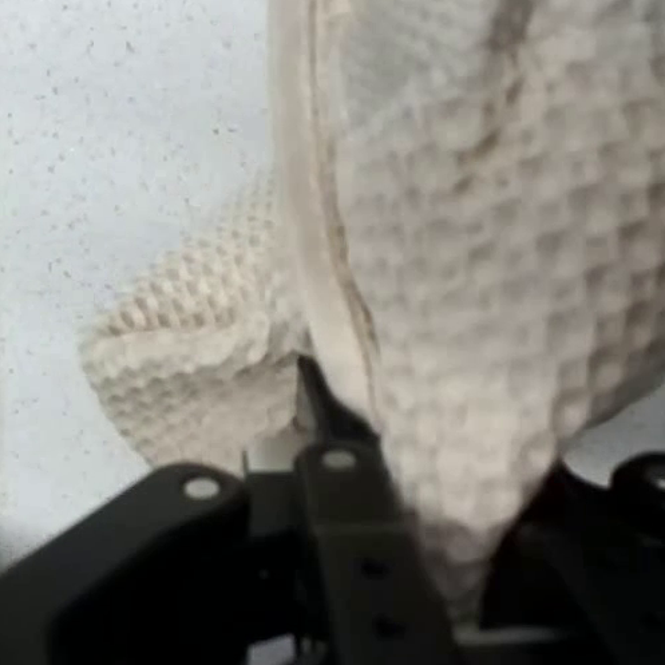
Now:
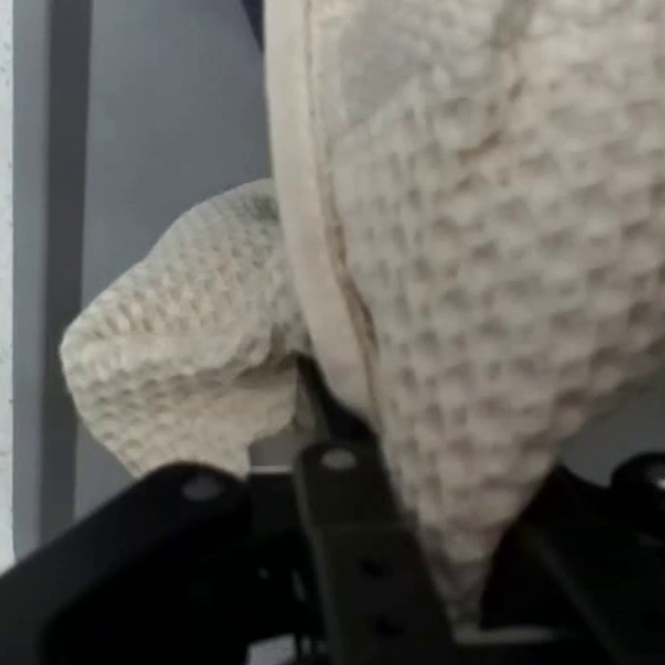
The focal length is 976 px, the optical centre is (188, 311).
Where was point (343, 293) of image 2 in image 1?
moved
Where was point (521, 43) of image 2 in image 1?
moved
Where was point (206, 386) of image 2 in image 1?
moved
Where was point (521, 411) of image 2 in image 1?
moved
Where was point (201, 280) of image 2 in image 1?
moved
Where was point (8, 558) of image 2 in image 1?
out of view
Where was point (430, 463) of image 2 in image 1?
moved
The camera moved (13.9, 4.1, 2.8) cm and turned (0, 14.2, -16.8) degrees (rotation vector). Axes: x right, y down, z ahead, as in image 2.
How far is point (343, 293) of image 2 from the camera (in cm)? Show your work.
Match in image 1: it moved, so can't triangulate
Estimated depth ≈ 13.7 cm
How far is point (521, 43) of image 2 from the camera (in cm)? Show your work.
Match in image 1: it moved, so can't triangulate
Estimated depth ≈ 11.4 cm
